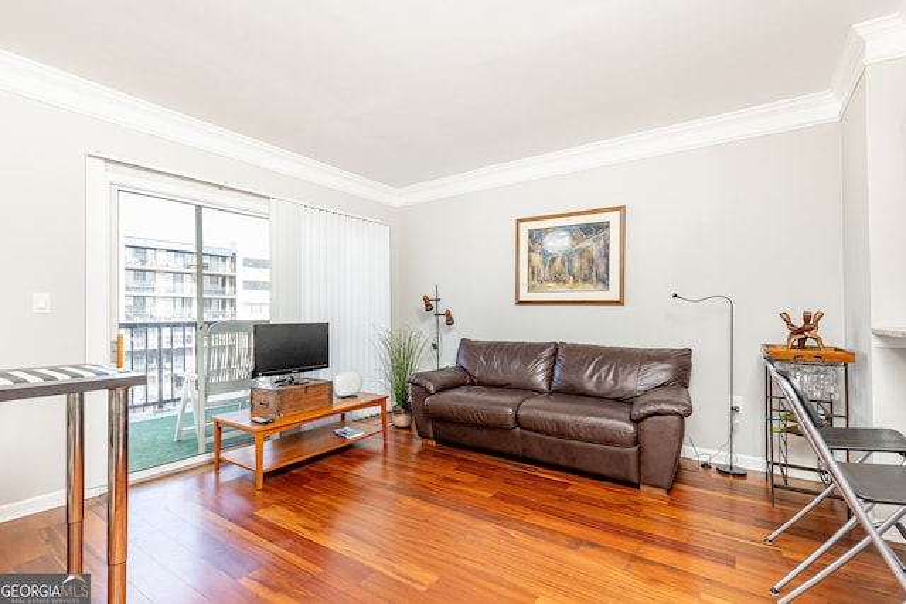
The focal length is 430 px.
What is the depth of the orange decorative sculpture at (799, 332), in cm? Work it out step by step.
Opposite edges: (778, 315), (824, 315)
True size ≈ 27.8 cm
Size in the image = 824 − 778 = 46 px
Distance = focal length × true size / size in the image = 430 × 27.8 / 46 = 259.9 cm
